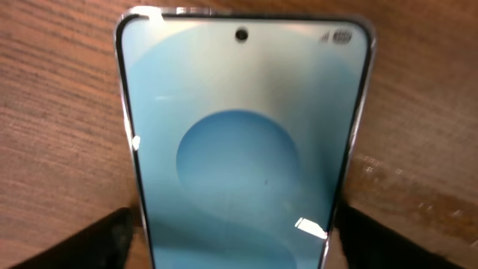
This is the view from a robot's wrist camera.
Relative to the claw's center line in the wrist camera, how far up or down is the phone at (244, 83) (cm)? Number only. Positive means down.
-5.4
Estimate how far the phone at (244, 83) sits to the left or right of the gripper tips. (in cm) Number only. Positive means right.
0.3
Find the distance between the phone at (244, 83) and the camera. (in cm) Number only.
7.5
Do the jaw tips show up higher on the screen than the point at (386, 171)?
no
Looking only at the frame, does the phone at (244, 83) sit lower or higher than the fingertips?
higher
